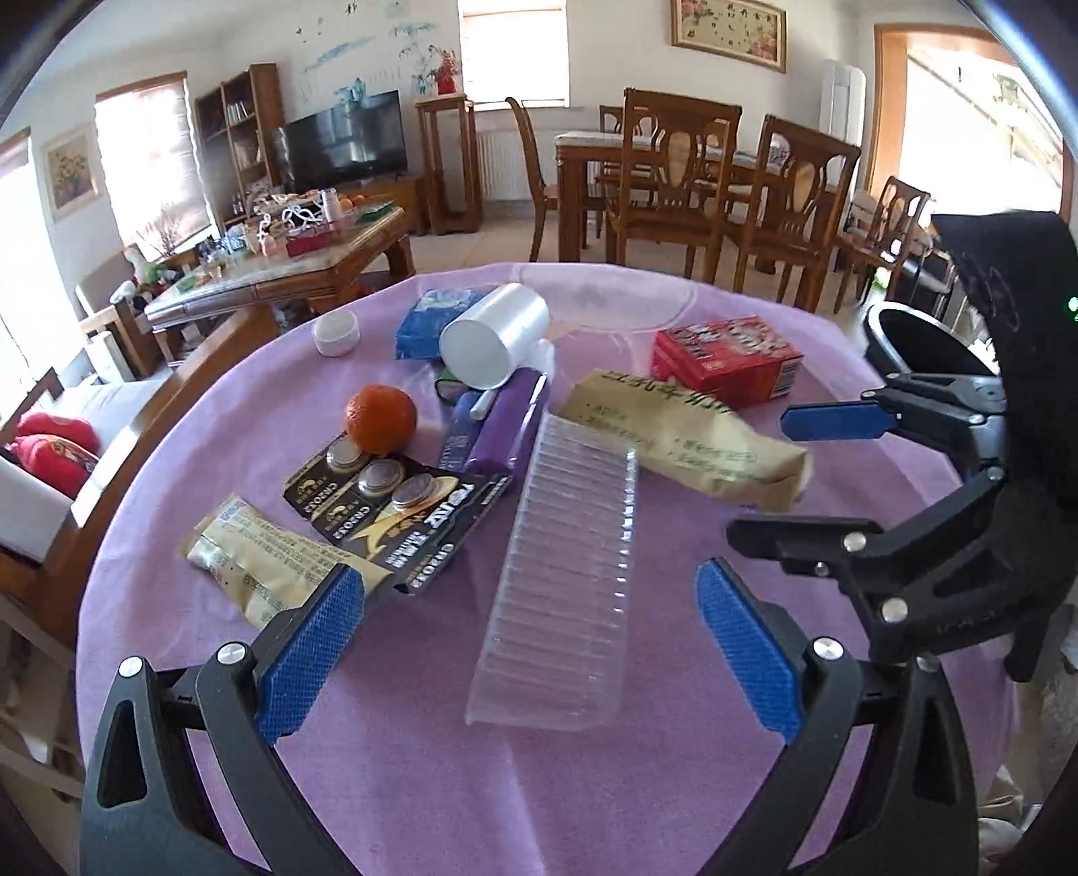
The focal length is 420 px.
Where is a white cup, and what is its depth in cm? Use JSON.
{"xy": [496, 333], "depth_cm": 18.2}
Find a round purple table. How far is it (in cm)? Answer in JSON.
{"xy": [418, 773], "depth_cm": 10.2}
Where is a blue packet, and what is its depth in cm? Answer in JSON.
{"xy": [432, 319], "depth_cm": 25.6}
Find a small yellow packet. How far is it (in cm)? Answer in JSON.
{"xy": [268, 566], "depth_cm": 13.9}
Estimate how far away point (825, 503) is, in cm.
16.5
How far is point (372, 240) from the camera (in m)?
1.545
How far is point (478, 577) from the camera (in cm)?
15.5
